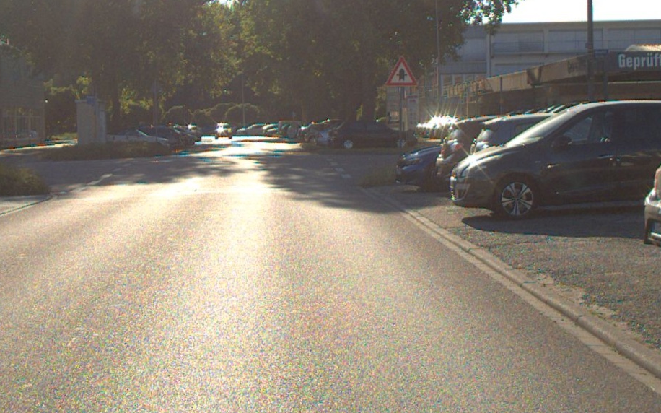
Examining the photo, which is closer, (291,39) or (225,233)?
(225,233)

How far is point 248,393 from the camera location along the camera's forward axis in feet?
22.8

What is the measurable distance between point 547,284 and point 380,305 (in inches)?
76.2

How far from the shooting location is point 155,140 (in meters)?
67.5

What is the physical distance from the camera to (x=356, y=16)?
60.8 metres

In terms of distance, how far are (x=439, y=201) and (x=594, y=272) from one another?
34.8 feet

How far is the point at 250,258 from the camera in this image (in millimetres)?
13679

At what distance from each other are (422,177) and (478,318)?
15.7 m

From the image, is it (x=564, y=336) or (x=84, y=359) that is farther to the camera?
(x=564, y=336)

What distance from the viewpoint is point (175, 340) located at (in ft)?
28.1

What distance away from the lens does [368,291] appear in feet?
36.3

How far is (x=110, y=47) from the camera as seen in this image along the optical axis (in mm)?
70178

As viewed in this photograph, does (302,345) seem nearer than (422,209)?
Yes

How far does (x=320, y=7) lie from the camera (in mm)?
59960

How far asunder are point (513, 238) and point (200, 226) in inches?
202

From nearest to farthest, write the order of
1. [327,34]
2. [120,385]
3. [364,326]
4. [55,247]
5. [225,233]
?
1. [120,385]
2. [364,326]
3. [55,247]
4. [225,233]
5. [327,34]

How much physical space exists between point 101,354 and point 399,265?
5590 millimetres

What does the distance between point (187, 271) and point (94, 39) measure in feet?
198

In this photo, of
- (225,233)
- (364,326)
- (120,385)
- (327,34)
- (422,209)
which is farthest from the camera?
(327,34)

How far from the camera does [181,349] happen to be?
27.2 feet

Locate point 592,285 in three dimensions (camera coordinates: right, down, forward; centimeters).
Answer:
(246, 70, 1110)

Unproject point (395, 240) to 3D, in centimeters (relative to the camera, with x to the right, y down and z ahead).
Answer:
(87, 44, 1574)

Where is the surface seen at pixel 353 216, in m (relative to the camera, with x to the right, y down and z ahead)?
(0.38, 0.15, 19.78)
